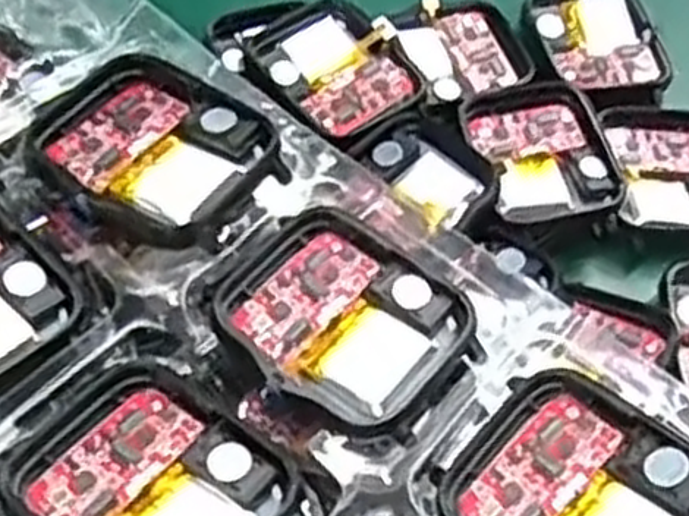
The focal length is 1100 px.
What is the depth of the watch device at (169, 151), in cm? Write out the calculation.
Endpoints: (81, 213), (233, 96)
Physical size ≈ 3.8 cm
Apparent size = sqrt((233 - 81)^2 + (213 - 96)^2) = 192 px
Depth = focal length * physical size / apparent size = 1100 * 3.8 / 192 = 21.8 cm
